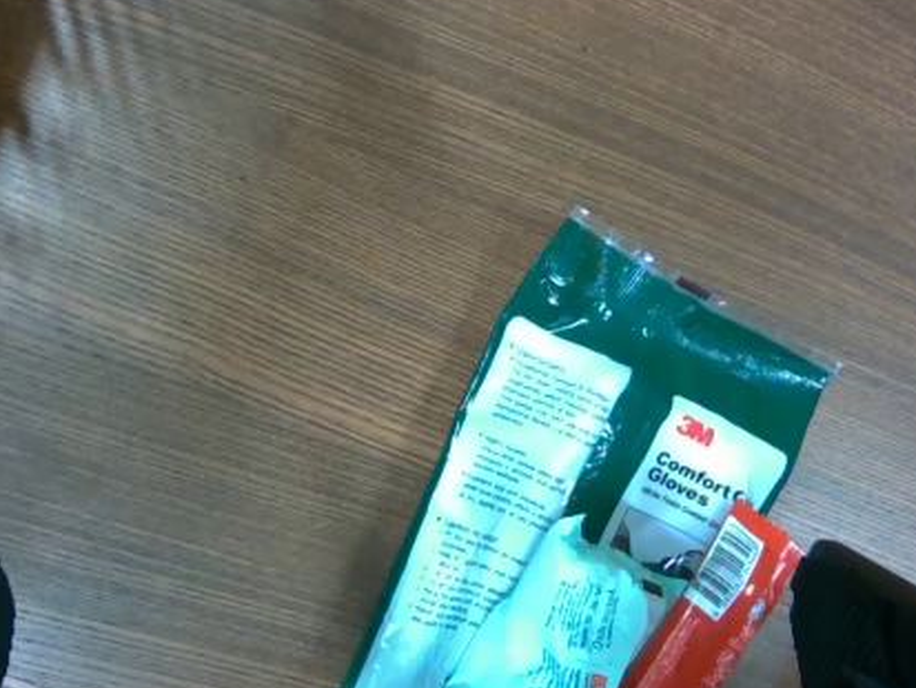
Prompt: If air were blown at the red sachet at pixel (679,671) from the outside inward toward the photo's middle, which way would the red sachet at pixel (679,671) be pushed, right or left?
Response: Left

Prompt: Taking image rows numbered from the bottom, is the row of the red sachet at pixel (679,671) minus the row of the green package positive or negative?
Response: Negative

